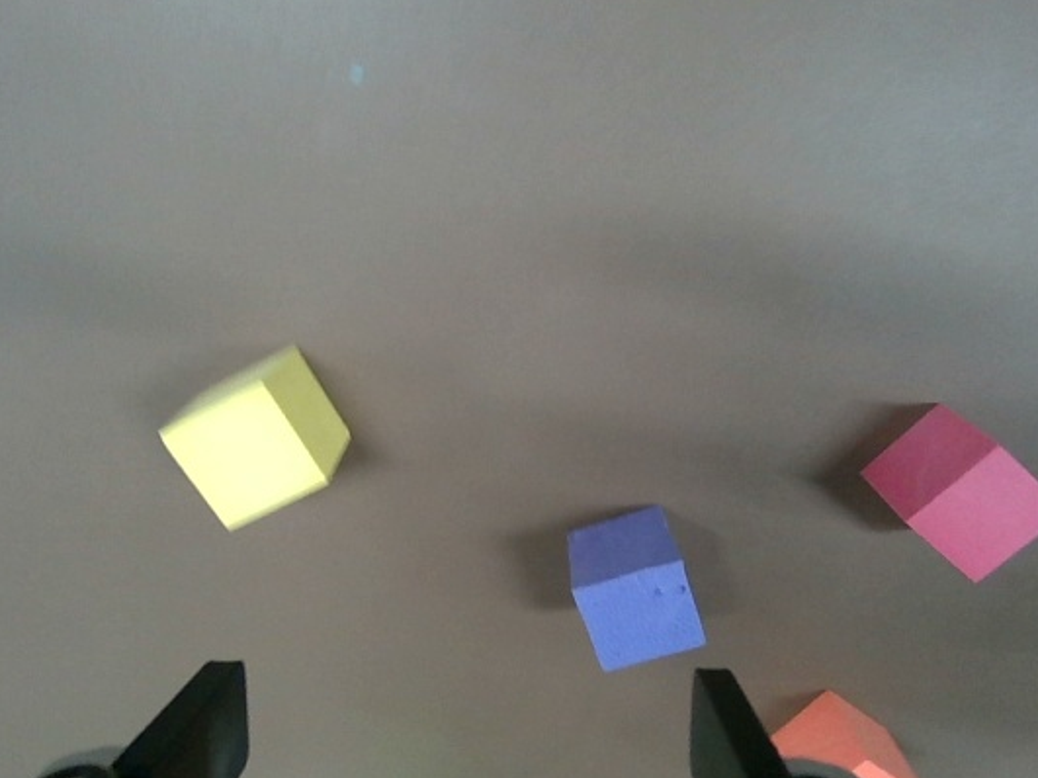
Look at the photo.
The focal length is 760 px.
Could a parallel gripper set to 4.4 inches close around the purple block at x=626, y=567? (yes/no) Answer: Yes.
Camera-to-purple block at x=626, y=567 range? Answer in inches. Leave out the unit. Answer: 16.2
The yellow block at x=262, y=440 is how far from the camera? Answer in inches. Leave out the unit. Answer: 14.8
